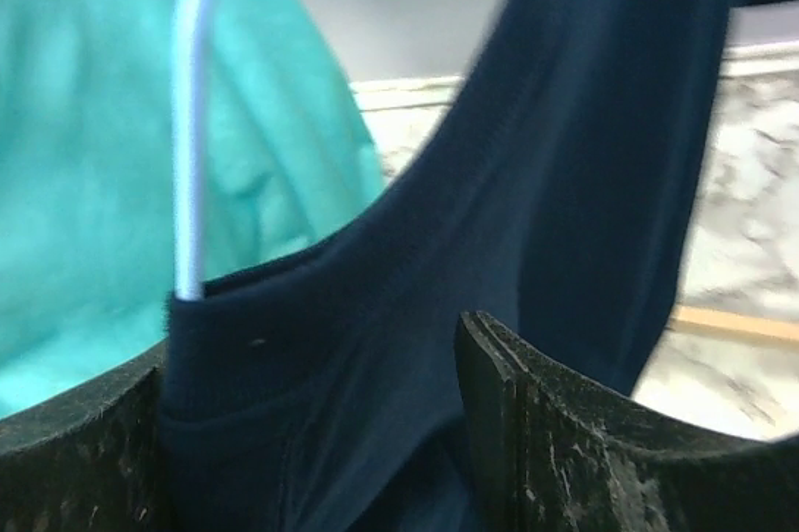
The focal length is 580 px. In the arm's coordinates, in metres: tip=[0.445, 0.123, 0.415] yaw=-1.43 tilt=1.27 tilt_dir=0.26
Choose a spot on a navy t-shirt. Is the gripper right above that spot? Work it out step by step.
Navy t-shirt: pixel (285, 334)
Where the gripper would land: (341, 321)
Error right in the picture: about 0.001 m
Error up in the picture: about -0.010 m
Picture right, in the arm's axes = (cos(yaw), sin(yaw)) = (cos(-1.43), sin(-1.43)) = (0.140, -0.990)
Picture up, in the arm's axes = (-sin(yaw), cos(yaw)) = (0.990, 0.140)
Move = error right * picture right + error up * picture up = 0.001 * (0.140, -0.990) + (-0.010) * (0.990, 0.140) = (-0.010, -0.002) m
Goal = tip + move = (0.445, 0.123) + (-0.010, -0.002) = (0.435, 0.121) m
Length of the move = sqrt((-0.010)^2 + (-0.002)^2) = 0.010 m
Lined up (within 0.02 m)? 0.010 < 0.02, so yes
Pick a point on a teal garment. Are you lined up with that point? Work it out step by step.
Teal garment: pixel (34, 159)
Where the gripper would land: (341, 321)
Error right in the picture: about -0.163 m
Error up in the picture: about 0.097 m
Picture right, in the arm's axes = (cos(yaw), sin(yaw)) = (cos(-1.43), sin(-1.43)) = (0.140, -0.990)
Picture up, in the arm's axes = (-sin(yaw), cos(yaw)) = (0.990, 0.140)
Move = error right * picture right + error up * picture up = -0.163 * (0.140, -0.990) + 0.097 * (0.990, 0.140) = (0.073, 0.175) m
Goal = tip + move = (0.445, 0.123) + (0.073, 0.175) = (0.518, 0.298) m
Length of the move = sqrt(0.073^2 + 0.175^2) = 0.190 m
Lined up (within 0.02 m)? 0.190 >= 0.02, so no
